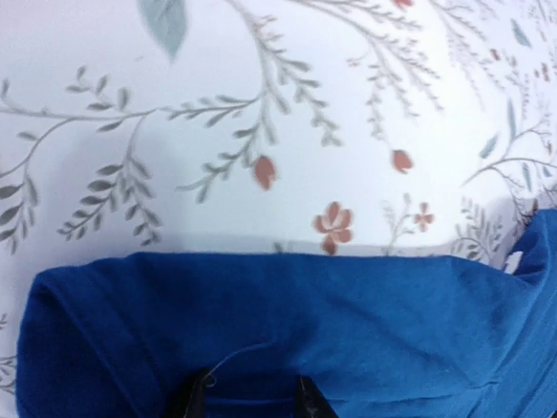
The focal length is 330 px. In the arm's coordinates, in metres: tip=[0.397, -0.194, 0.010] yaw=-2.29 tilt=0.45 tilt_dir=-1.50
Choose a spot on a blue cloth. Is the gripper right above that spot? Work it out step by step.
Blue cloth: at (430, 353)
Spot straight below the gripper: (242, 379)
Error right in the image ~ 0.084 m
Error up in the image ~ -0.008 m (measured in the arm's xy plane; from this camera angle, the point appears above the landing spot)
Image right, in the arm's axes = (cos(yaw), sin(yaw)) = (cos(-2.29), sin(-2.29)) = (-0.659, -0.752)
Image up, in the arm's axes = (-sin(yaw), cos(yaw)) = (0.752, -0.659)
Move = error right * image right + error up * image up = 0.084 * (-0.659, -0.752) + (-0.008) * (0.752, -0.659) = (-0.061, -0.058) m
Target = tip + move = (0.397, -0.194) + (-0.061, -0.058) = (0.336, -0.252) m
Length of the move = sqrt((-0.061)**2 + (-0.058)**2) = 0.084 m
Lined up (within 0.02 m)? 0.084 >= 0.02, so no
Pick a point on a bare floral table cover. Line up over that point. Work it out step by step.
Bare floral table cover: at (116, 128)
Spot straight below the gripper: (242, 379)
Error right in the image ~ -0.035 m
Error up in the image ~ 0.080 m
Image right, in the arm's axes = (cos(yaw), sin(yaw)) = (cos(-2.29), sin(-2.29)) = (-0.659, -0.752)
Image up, in the arm's axes = (-sin(yaw), cos(yaw)) = (0.752, -0.659)
Move = error right * image right + error up * image up = -0.035 * (-0.659, -0.752) + 0.080 * (0.752, -0.659) = (0.083, -0.026) m
Target = tip + move = (0.397, -0.194) + (0.083, -0.026) = (0.480, -0.220) m
Length of the move = sqrt(0.083**2 + (-0.026)**2) = 0.087 m
Lined up already (within 0.02 m)? 0.087 >= 0.02, so no
